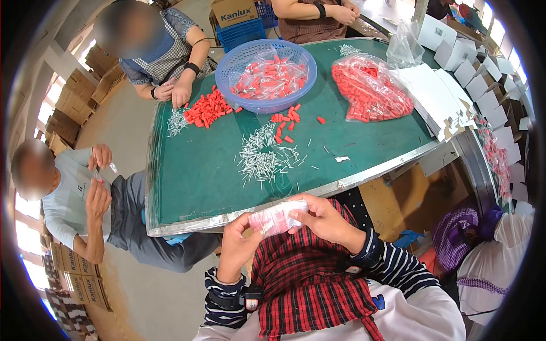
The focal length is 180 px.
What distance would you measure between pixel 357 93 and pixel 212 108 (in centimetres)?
44.0

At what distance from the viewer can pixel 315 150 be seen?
0.424m

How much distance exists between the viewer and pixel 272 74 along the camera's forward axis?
0.467 metres

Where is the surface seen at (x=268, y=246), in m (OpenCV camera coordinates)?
(-0.012, 0.236, 0.461)

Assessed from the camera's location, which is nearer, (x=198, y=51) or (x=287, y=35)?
(x=198, y=51)

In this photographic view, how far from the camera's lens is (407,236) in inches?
29.74

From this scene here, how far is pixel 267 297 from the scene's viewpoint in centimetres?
33.2

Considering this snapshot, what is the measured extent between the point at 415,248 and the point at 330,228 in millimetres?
1126

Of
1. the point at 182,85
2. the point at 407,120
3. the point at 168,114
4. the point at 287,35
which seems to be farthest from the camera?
the point at 287,35

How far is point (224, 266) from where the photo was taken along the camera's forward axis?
0.255 m

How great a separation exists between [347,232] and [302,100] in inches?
15.10

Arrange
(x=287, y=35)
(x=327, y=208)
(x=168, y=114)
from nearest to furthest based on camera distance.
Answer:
(x=327, y=208) → (x=168, y=114) → (x=287, y=35)

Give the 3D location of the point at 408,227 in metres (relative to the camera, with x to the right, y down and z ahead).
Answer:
(0.922, 0.431, 0.862)

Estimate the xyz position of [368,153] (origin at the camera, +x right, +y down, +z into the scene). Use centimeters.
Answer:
(23.9, -2.7, 39.3)

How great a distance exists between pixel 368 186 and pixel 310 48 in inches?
36.13

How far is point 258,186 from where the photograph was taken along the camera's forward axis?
1.365ft

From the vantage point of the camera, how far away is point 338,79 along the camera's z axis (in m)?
0.465

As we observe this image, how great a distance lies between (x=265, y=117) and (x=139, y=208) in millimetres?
757

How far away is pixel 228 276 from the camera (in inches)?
9.78

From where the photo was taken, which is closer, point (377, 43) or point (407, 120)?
point (407, 120)

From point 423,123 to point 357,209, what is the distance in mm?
360

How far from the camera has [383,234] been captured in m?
0.910

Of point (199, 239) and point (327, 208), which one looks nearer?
point (327, 208)
